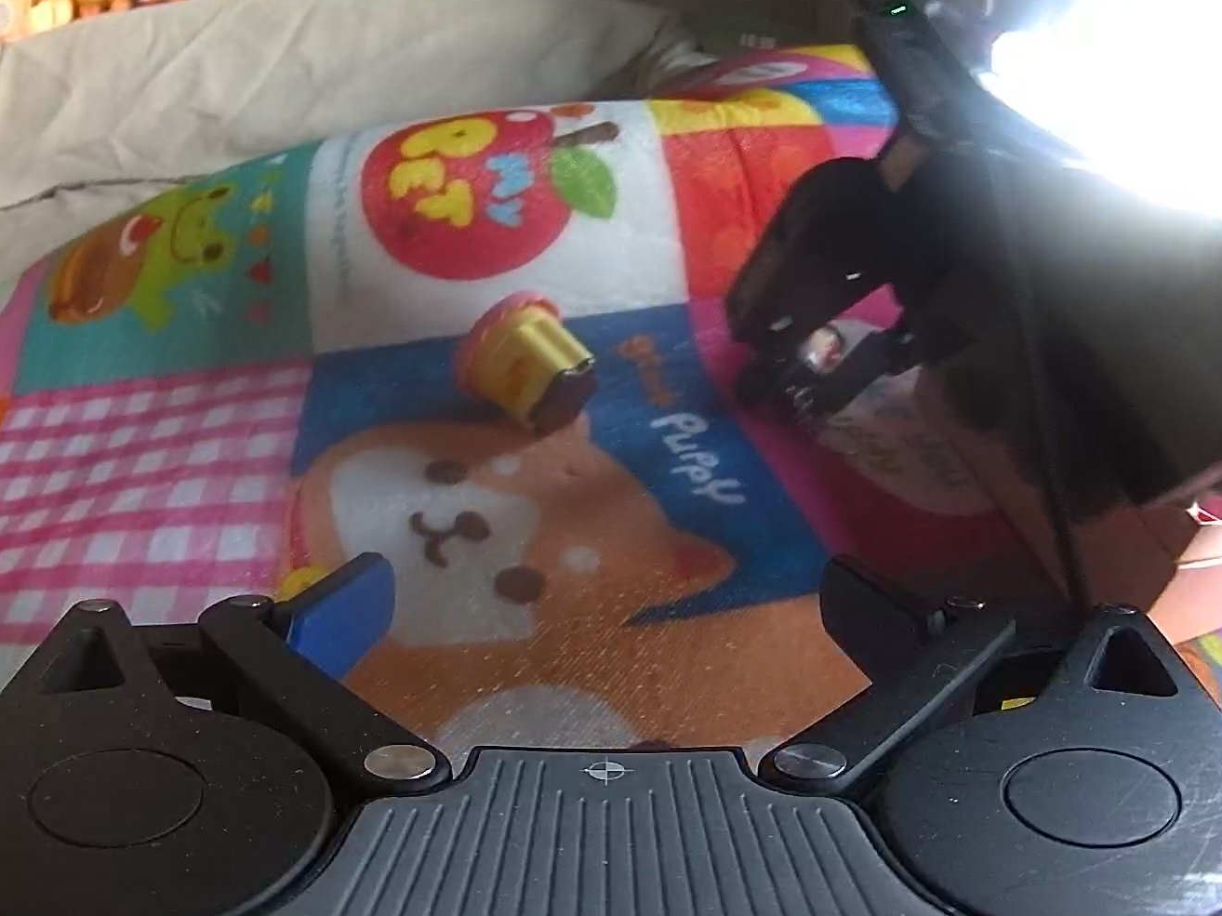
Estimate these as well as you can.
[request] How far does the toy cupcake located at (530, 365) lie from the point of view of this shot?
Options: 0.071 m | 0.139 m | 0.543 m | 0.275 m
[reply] 0.275 m
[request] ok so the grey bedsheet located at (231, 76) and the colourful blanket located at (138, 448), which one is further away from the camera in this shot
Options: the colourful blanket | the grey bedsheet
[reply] the grey bedsheet
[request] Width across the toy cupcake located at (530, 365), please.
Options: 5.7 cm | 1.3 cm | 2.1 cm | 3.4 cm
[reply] 5.7 cm
